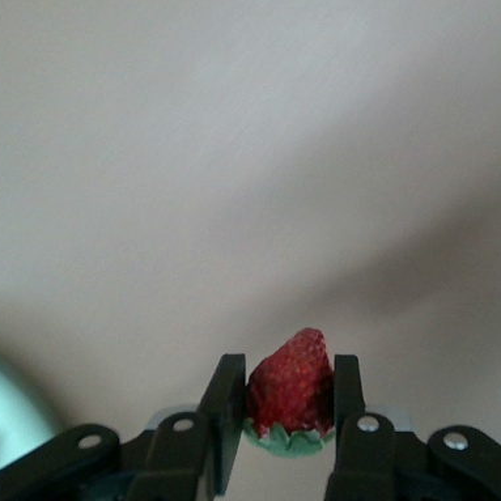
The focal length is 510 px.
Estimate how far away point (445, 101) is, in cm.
24.4
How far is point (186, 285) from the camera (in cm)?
27.1
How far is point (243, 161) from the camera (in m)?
0.26
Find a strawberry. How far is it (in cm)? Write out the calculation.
Location: (291, 383)
Edge pixels: (289, 339), (289, 455)
Apparent size = 455 - 339 = 116 px
Physical size ≈ 3.4 cm
Depth = focal length · physical size / apparent size = 510 · 3.4 / 116 = 14.9 cm
